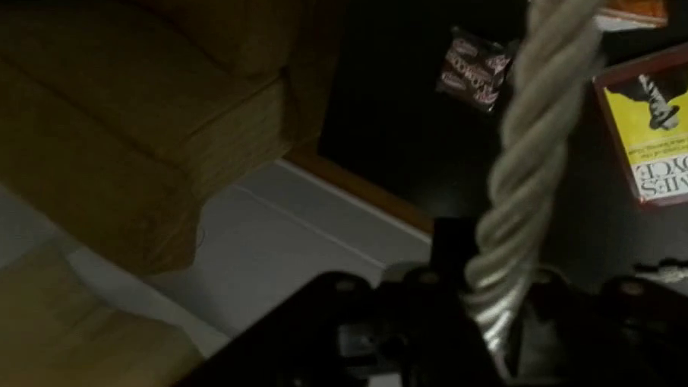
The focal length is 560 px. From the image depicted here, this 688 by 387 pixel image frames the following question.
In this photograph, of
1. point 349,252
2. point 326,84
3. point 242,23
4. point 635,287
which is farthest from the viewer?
point 349,252

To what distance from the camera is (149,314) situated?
3.311 feet

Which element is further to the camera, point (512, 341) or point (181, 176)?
point (181, 176)

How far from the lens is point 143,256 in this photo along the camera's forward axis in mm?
883

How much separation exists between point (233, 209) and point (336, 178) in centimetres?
27.8

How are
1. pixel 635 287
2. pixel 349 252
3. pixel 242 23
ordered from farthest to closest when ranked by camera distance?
pixel 349 252
pixel 242 23
pixel 635 287

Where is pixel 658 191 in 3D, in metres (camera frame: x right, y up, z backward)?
(0.379, 0.003, -0.665)

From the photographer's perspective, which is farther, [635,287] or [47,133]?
[47,133]

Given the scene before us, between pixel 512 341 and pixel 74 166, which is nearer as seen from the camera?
pixel 512 341

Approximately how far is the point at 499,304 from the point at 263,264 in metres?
1.152

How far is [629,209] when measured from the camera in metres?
0.696

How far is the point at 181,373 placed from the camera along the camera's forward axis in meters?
0.915

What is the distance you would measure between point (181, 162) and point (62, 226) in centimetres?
24.9

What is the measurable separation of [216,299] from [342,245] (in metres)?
0.325

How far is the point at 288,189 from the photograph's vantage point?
4.670ft

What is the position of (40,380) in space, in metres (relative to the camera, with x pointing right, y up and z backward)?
(-0.454, -0.280, -0.843)

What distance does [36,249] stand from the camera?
0.982 metres

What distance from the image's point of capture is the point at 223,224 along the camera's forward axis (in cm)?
130.7

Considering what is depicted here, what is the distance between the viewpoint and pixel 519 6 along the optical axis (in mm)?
645

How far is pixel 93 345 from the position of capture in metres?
0.908

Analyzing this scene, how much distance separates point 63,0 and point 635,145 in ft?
3.026

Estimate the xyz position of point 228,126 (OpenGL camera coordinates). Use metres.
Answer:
(-0.182, 0.106, -0.881)

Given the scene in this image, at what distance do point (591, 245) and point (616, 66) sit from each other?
247 mm
